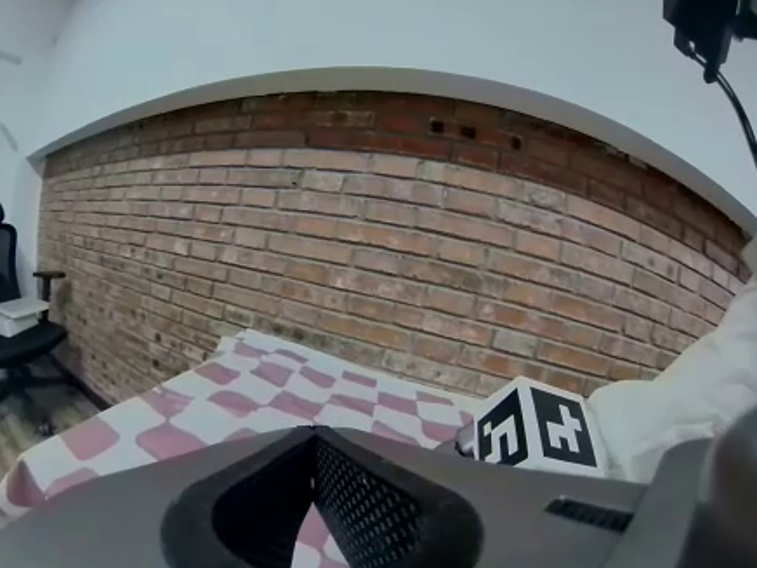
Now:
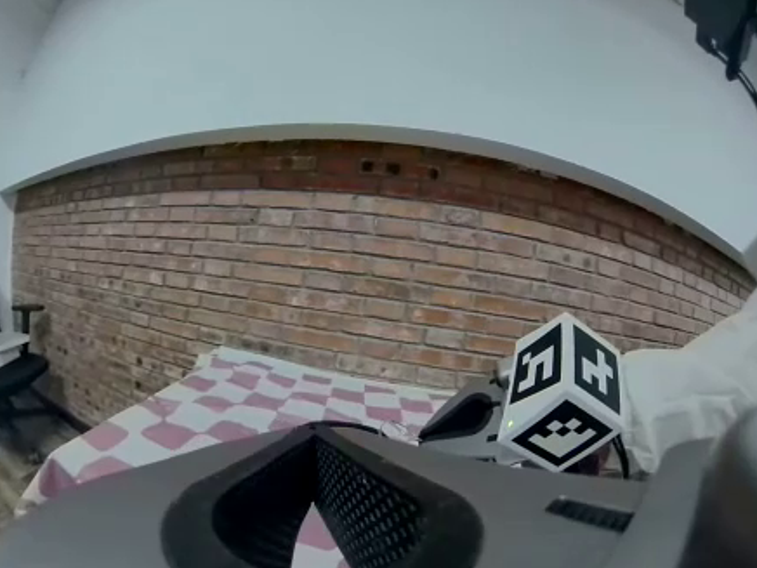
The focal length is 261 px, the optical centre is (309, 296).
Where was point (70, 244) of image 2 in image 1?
[94, 209]
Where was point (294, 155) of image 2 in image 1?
[348, 110]
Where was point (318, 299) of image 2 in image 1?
[368, 282]
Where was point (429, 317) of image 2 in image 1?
[501, 315]
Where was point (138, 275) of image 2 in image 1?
[161, 243]
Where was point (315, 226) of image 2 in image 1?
[370, 194]
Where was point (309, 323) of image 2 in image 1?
[355, 311]
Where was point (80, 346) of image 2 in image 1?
[99, 317]
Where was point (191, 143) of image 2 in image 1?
[228, 94]
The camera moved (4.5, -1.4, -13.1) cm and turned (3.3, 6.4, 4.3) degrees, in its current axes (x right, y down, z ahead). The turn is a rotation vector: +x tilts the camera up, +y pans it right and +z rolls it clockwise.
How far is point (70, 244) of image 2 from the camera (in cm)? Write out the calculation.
In image 1: (94, 209)
Lens distortion: too large to triangulate
Depth ≈ 104.6 cm
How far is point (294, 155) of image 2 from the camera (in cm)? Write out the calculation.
In image 1: (348, 110)
Lens distortion: too large to triangulate
Depth ≈ 75.9 cm
